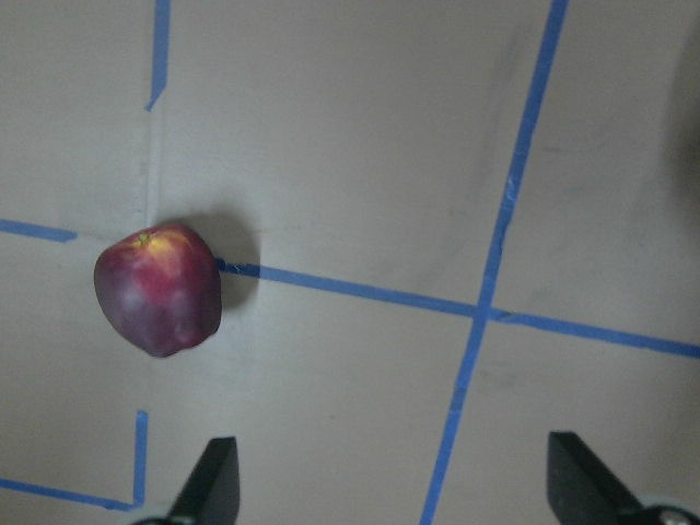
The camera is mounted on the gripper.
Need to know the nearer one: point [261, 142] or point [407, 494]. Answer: Point [261, 142].
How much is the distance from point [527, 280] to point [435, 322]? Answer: Around 7.1 cm.
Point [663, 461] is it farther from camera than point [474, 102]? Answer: Yes.
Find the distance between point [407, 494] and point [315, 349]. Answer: Around 15.1 cm.
